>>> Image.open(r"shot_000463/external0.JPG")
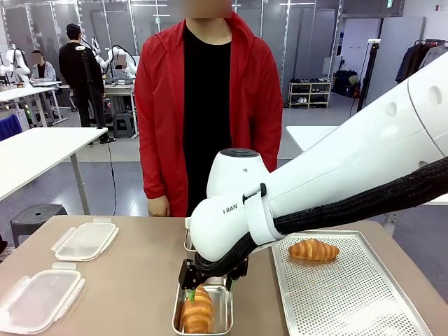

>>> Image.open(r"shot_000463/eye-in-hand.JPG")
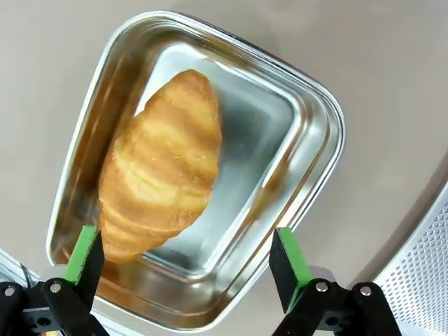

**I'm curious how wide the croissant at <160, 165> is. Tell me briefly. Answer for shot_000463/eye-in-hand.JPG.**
I'd say 6.8 centimeters.

